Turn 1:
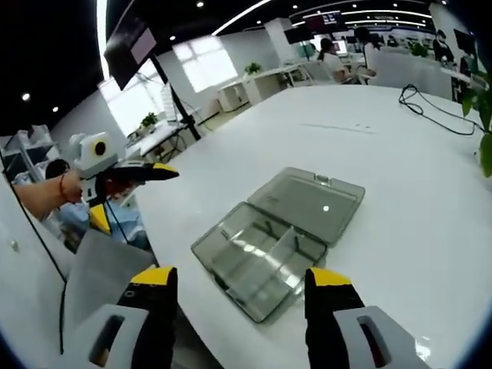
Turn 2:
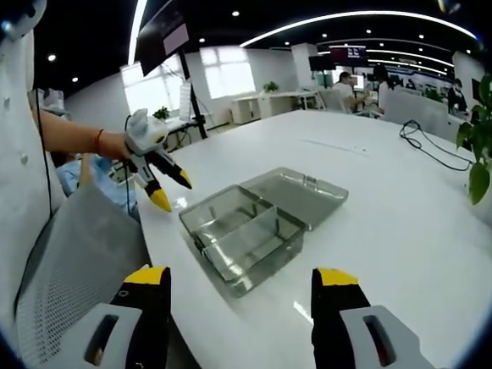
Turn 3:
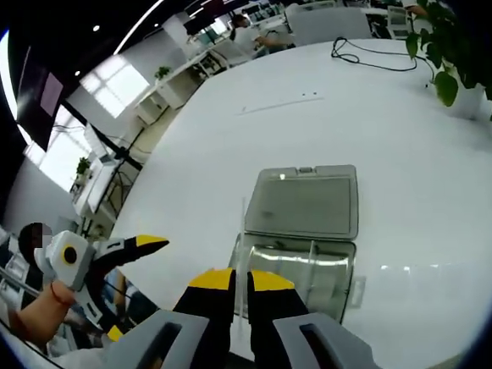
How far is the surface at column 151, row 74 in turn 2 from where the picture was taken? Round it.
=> 372 centimetres
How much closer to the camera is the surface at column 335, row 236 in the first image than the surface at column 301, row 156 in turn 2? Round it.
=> 30 centimetres
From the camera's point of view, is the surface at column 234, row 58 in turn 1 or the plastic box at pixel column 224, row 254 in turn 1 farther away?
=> the surface at column 234, row 58 in turn 1
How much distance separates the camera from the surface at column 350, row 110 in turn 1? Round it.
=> 52 centimetres
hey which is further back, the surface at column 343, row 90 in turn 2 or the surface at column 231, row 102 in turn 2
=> the surface at column 231, row 102 in turn 2
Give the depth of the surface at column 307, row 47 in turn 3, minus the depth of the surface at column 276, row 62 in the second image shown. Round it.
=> -455 centimetres
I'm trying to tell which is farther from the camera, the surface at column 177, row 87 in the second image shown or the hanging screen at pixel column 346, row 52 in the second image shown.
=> the surface at column 177, row 87 in the second image shown
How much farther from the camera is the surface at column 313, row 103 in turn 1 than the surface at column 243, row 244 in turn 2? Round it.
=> 47 centimetres
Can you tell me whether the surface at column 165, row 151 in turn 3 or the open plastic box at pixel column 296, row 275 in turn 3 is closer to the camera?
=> the open plastic box at pixel column 296, row 275 in turn 3
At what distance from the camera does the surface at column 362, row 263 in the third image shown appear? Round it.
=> 18 centimetres
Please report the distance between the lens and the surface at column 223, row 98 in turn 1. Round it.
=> 448 centimetres
